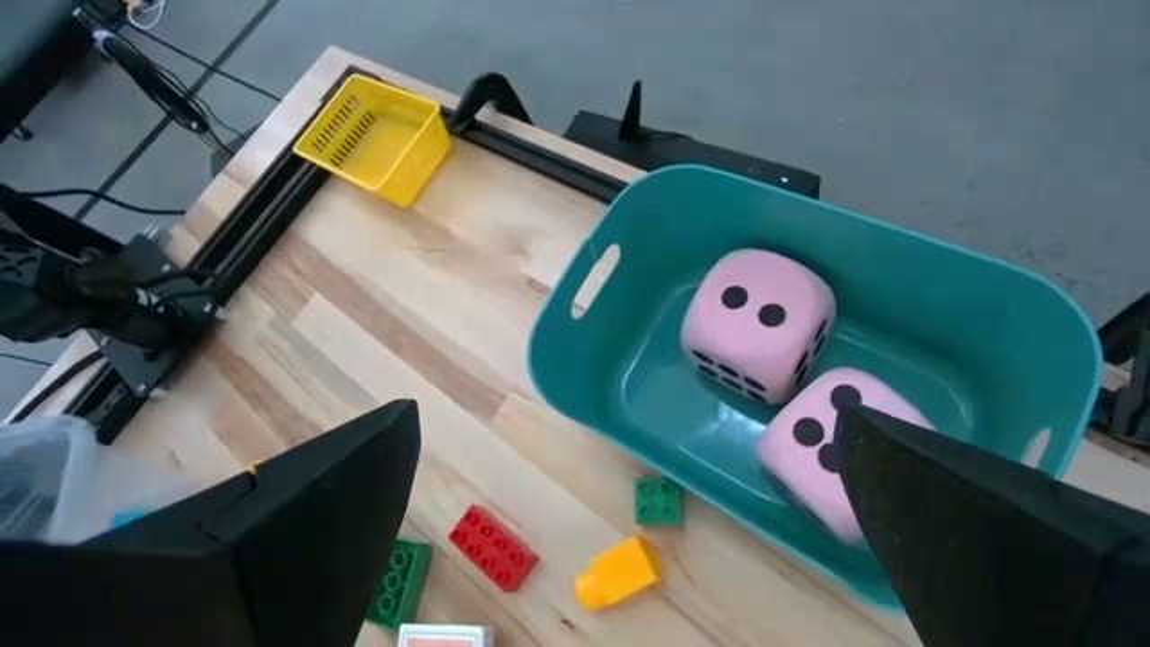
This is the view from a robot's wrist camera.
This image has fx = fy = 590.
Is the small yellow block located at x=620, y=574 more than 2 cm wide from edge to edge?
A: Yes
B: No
A
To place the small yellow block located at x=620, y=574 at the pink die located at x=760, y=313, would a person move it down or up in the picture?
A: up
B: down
A
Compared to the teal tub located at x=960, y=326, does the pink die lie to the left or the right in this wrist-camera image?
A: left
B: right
A
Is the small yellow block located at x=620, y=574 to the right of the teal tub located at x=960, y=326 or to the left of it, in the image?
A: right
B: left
B
